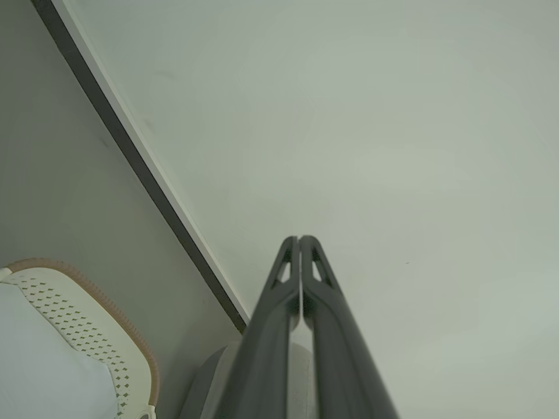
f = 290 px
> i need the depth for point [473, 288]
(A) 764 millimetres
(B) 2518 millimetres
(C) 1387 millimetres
A
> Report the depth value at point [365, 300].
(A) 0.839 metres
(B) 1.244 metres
A
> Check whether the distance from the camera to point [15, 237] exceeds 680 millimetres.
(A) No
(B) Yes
A
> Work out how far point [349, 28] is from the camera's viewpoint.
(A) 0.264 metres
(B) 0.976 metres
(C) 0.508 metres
C
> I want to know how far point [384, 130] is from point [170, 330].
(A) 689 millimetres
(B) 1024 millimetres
A
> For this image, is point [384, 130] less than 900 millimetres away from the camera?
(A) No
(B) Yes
B
